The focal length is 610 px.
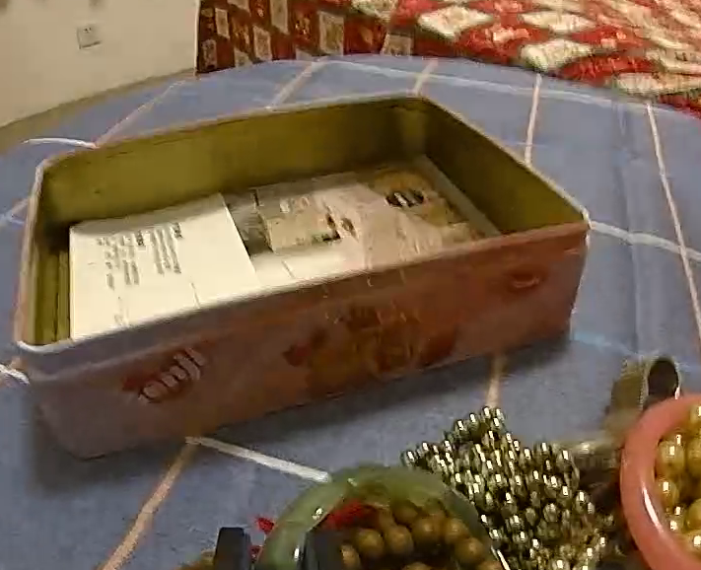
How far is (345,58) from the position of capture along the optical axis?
0.503m

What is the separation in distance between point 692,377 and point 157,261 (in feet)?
0.770

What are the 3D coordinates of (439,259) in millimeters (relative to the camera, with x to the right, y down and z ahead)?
(27, -8, 187)

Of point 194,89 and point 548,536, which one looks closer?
point 548,536

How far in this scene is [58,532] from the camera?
153 mm

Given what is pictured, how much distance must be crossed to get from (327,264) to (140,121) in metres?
0.221

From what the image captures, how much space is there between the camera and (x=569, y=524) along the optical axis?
0.149m

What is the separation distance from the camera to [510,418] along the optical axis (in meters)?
0.195

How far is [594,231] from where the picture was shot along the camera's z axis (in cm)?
29.4

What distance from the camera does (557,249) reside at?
0.667 ft

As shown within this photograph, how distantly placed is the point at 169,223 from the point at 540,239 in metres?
0.182

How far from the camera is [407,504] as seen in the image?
0.125 m

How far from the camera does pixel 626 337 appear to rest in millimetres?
229

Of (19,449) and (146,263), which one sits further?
(146,263)

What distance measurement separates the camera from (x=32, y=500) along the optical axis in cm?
16.1

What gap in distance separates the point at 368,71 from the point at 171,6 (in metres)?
1.995

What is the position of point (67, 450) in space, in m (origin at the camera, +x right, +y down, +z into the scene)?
(-0.091, 0.052, 0.176)

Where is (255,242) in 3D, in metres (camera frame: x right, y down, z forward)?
(-0.043, -0.020, 0.279)

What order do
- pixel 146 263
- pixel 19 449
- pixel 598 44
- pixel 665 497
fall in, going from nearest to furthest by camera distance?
pixel 665 497
pixel 19 449
pixel 146 263
pixel 598 44

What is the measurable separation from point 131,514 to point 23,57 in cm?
225.8

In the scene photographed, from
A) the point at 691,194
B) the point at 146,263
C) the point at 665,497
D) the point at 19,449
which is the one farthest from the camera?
the point at 691,194

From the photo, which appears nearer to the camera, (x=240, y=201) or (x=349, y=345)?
(x=349, y=345)

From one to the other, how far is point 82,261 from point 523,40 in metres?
0.577
